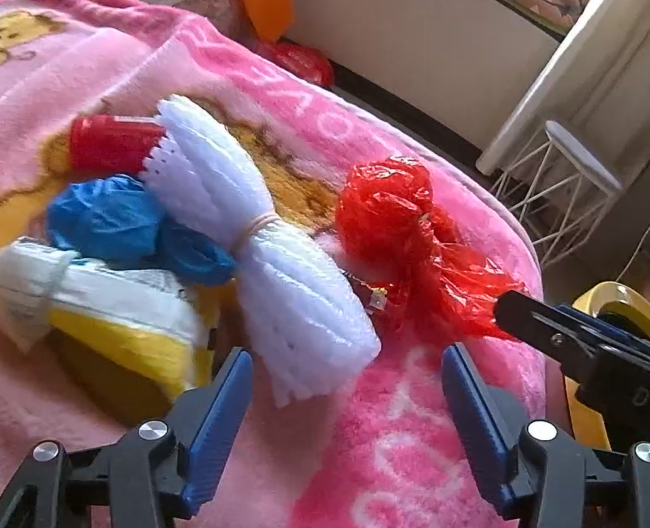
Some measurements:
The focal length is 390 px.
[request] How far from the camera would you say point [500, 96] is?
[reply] 120.7 centimeters
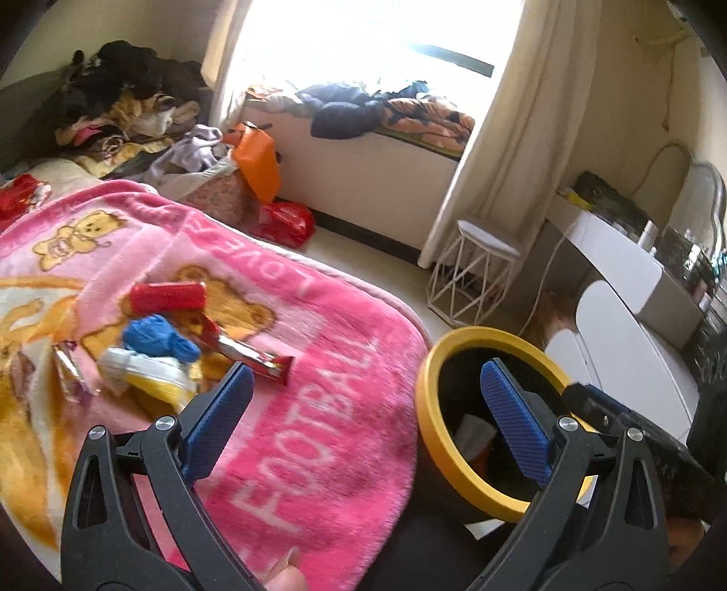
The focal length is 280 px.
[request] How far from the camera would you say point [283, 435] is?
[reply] 20.0 centimeters
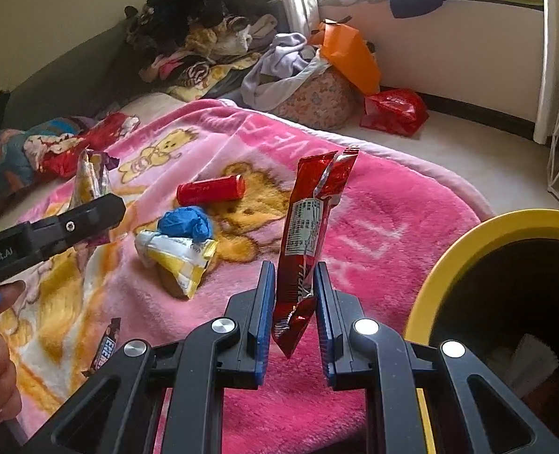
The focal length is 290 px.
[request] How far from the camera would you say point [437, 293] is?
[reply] 17.5 centimeters
